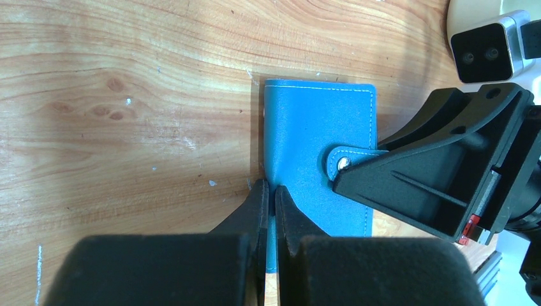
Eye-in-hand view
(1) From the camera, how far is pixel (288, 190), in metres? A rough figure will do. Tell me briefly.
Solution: Measured from the camera, pixel (288, 190) is 0.13 m away.
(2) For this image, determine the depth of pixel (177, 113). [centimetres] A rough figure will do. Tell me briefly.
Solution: Along the camera's viewing axis, pixel (177, 113) is 12 cm out.
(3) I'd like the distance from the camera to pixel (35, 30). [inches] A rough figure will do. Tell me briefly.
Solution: Pixel (35, 30) sits 3 in from the camera.
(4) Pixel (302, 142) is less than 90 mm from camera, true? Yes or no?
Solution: no
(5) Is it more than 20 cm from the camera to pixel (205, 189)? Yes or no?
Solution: no
